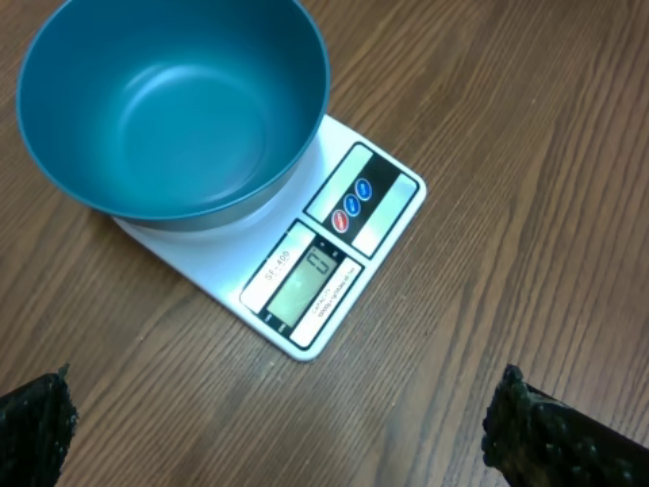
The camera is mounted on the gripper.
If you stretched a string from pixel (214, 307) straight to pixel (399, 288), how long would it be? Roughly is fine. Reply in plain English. Just about 5 in.
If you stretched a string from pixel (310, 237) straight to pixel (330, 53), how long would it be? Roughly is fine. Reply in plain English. Just about 7 in.
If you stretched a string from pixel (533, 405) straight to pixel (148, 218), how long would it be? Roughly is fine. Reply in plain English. Just about 7 in.
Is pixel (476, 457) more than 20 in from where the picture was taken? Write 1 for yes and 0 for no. 0
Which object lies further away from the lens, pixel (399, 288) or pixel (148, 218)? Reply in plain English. That would be pixel (399, 288).
